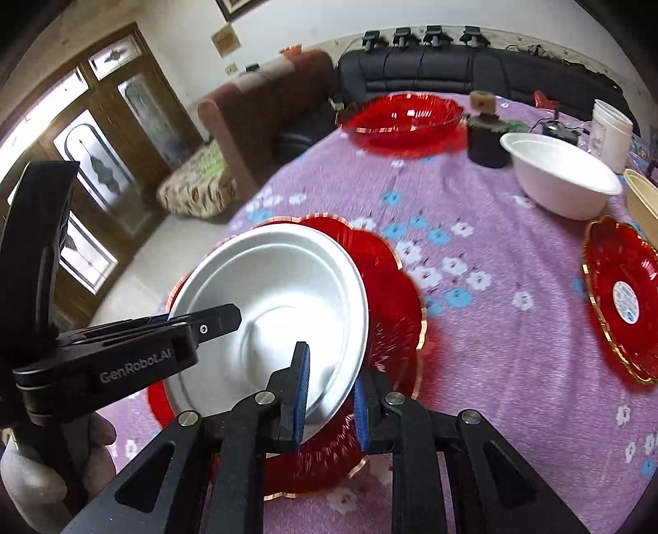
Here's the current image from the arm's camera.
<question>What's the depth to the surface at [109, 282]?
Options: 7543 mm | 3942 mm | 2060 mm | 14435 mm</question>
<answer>2060 mm</answer>
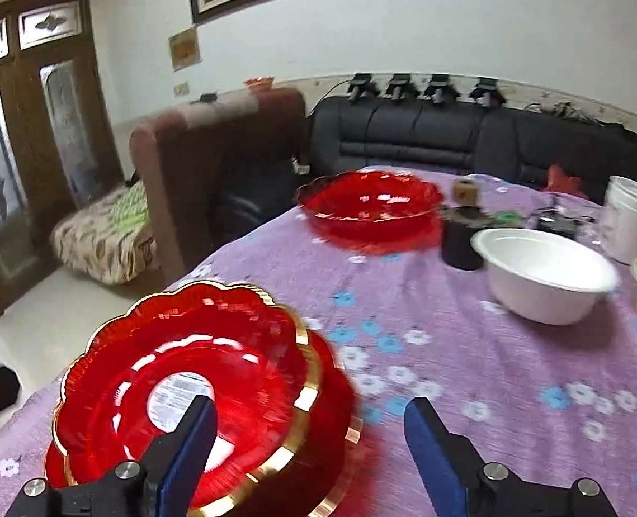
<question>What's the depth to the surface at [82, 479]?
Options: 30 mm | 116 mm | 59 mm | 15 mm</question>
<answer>116 mm</answer>
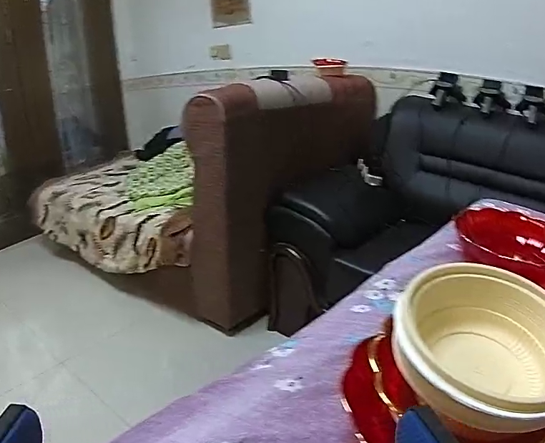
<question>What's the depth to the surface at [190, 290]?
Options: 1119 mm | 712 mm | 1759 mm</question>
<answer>1759 mm</answer>
